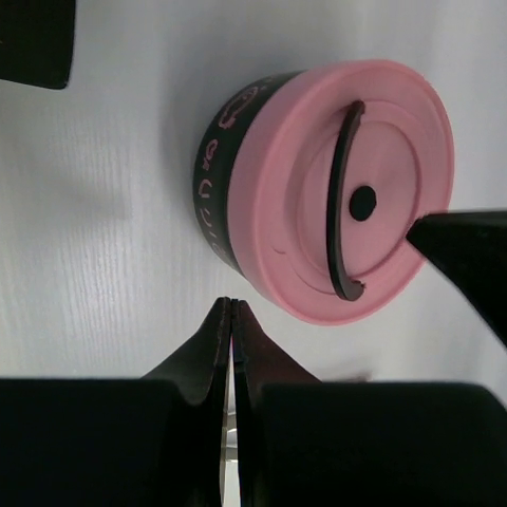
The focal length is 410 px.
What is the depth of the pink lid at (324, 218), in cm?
17.4
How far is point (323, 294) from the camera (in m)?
0.194
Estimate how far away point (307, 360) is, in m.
0.315
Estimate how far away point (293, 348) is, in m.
0.302
